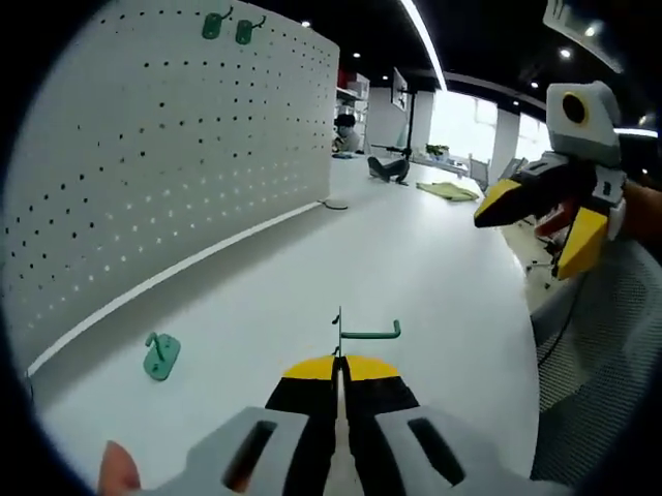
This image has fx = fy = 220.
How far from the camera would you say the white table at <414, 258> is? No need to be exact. 12in
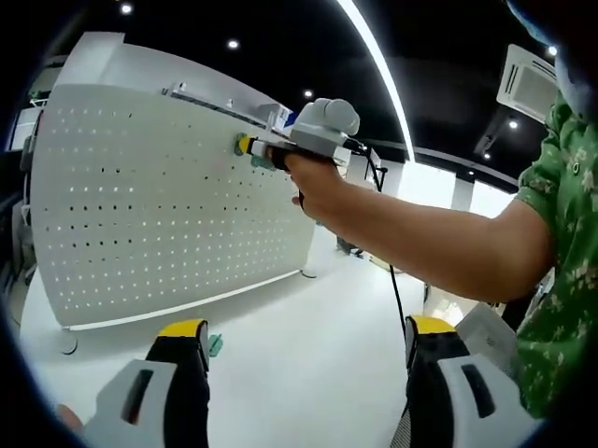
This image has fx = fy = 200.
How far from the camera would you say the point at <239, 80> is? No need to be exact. 95in
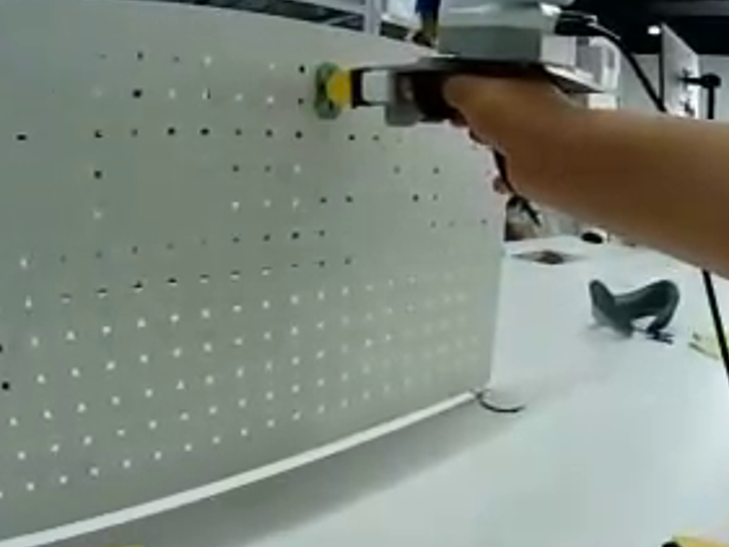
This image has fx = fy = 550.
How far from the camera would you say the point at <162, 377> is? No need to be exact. 15in
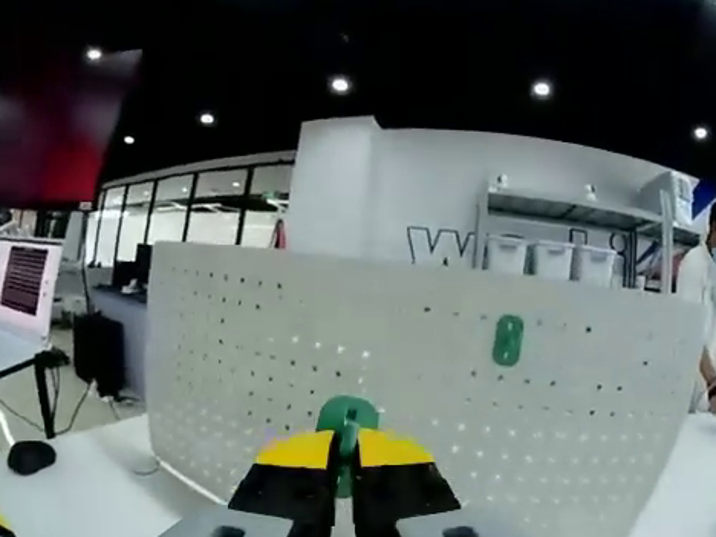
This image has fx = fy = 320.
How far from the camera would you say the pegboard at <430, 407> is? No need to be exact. 11in
